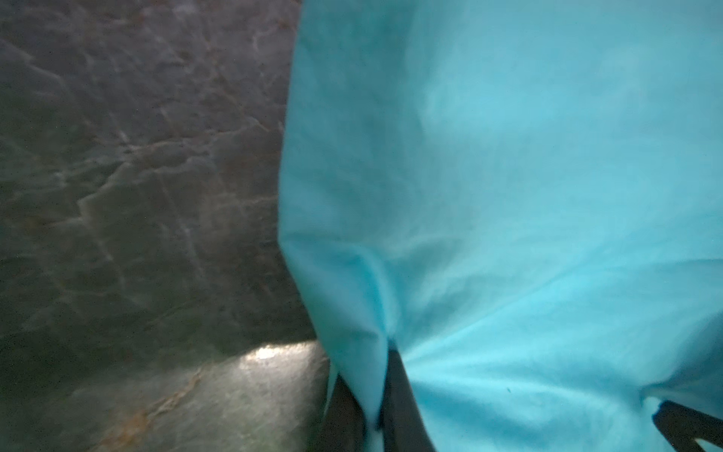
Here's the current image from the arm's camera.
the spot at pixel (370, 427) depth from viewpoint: 63mm
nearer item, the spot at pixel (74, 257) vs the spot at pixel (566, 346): The spot at pixel (74, 257)
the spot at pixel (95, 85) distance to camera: 67mm
